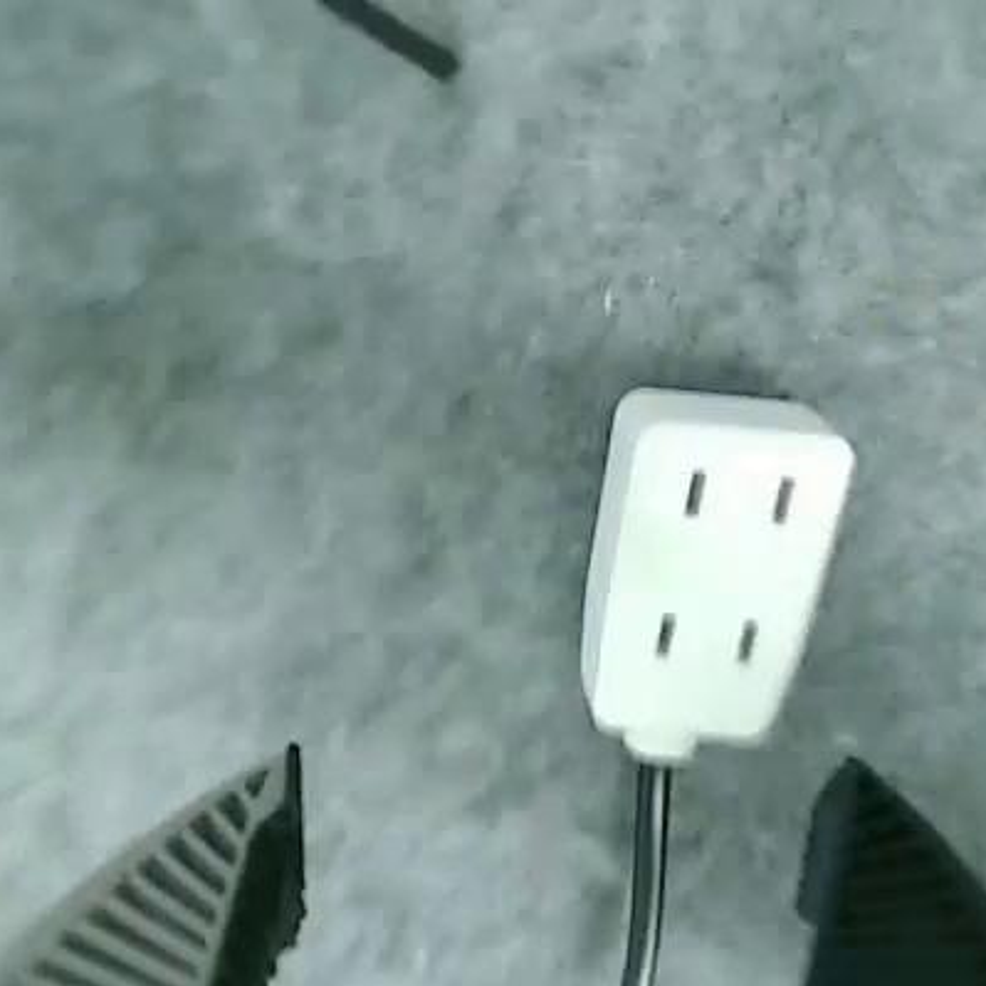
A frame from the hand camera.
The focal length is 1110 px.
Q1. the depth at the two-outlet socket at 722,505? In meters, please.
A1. 0.147 m.

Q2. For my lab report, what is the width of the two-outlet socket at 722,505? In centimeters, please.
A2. 3.1 cm.

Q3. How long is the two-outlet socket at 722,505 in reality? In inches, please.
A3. 2.0 in.

